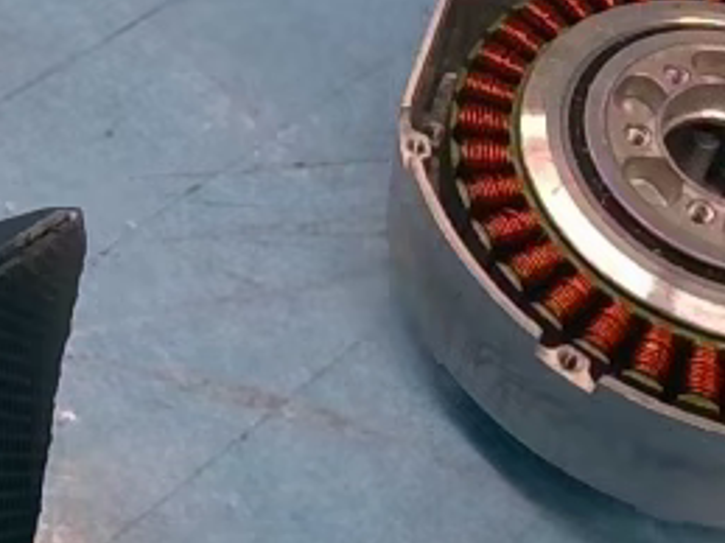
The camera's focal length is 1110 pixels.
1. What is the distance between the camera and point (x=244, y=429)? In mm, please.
175 mm
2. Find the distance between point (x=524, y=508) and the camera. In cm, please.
17.0 cm
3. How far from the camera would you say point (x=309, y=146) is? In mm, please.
203 mm
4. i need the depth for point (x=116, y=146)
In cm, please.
19.7 cm
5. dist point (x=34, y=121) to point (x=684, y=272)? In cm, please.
11.6 cm
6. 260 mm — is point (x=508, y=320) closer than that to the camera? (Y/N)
Y
